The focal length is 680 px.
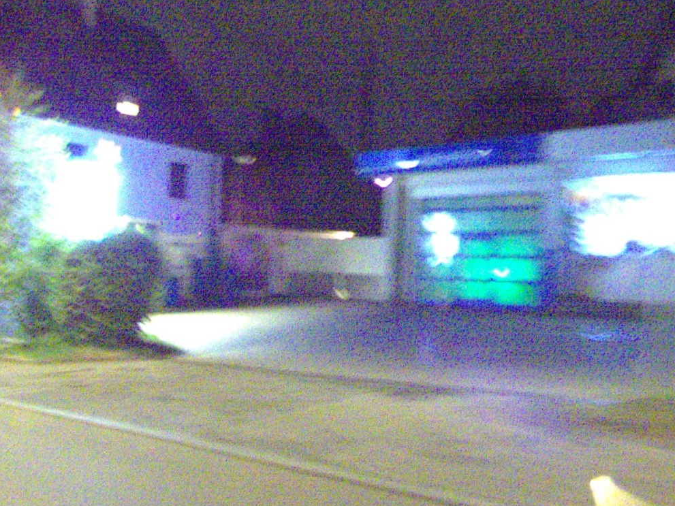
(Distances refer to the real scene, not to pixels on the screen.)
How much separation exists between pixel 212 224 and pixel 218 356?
16.8 meters

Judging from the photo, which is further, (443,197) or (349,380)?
(443,197)

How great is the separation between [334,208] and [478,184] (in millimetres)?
28189

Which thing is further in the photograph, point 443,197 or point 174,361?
point 443,197

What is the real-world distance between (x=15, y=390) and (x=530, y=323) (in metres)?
10.5

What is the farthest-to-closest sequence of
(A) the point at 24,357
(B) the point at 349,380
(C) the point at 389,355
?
(A) the point at 24,357
(C) the point at 389,355
(B) the point at 349,380

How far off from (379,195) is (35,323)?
32346mm

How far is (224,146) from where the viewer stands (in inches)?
1184

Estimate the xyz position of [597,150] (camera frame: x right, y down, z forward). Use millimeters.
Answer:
(6016, -2299, 16515)

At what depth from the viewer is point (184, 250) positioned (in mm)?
19199

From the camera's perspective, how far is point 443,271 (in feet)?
76.0

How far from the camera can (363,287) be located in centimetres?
2159

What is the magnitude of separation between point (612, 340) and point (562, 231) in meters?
5.79

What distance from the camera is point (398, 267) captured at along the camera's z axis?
20.9 metres

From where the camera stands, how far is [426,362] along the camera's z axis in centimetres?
1160

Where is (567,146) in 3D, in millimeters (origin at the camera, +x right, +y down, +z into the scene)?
(5494, -2462, 16923)

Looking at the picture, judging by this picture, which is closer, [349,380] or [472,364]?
[349,380]

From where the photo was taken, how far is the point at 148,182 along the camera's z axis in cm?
2659

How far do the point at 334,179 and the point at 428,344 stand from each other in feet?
115

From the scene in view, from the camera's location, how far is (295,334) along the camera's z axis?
595 inches

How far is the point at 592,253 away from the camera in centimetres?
1762

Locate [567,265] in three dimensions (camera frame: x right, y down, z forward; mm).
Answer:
(5863, 333, 17910)

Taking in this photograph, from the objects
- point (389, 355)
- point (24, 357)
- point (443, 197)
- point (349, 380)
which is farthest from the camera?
point (443, 197)
